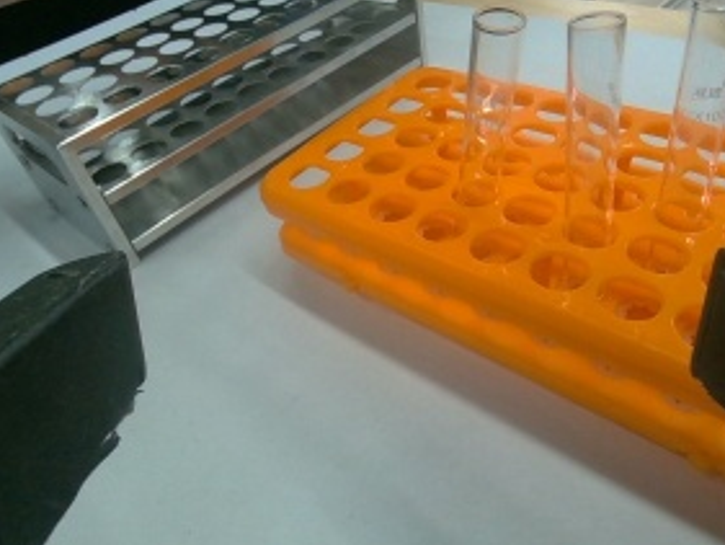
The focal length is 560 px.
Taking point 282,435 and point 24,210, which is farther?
point 24,210

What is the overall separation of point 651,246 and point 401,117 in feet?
0.419

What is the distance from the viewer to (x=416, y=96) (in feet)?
0.895

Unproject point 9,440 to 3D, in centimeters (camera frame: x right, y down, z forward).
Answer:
(-3.8, 1.8, 6.1)

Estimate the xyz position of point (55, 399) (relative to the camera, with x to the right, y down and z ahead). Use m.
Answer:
(-0.037, 0.015, 0.069)

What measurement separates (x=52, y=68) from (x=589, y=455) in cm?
31.7

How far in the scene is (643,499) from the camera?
0.552ft

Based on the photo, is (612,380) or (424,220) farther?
(424,220)

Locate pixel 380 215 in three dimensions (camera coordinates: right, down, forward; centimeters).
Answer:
(0.7, -2.2, 21.7)

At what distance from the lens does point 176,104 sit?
30.8 centimetres

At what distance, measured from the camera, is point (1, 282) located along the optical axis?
297mm

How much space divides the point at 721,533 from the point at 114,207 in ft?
0.888

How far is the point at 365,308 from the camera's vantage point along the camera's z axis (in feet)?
0.798

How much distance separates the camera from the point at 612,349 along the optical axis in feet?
0.511

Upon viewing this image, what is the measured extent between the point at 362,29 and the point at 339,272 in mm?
192

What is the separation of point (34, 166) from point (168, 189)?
75 millimetres

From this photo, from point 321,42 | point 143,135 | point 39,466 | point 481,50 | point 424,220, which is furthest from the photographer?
point 321,42

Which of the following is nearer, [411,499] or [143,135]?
[411,499]

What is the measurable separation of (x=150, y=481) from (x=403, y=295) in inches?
4.41

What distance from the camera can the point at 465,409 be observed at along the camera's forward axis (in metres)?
0.201

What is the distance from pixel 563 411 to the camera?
0.194 metres

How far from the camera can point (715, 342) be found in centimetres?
8.0

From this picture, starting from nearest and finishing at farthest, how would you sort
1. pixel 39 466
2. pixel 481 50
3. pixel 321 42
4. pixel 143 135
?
pixel 39 466
pixel 481 50
pixel 143 135
pixel 321 42
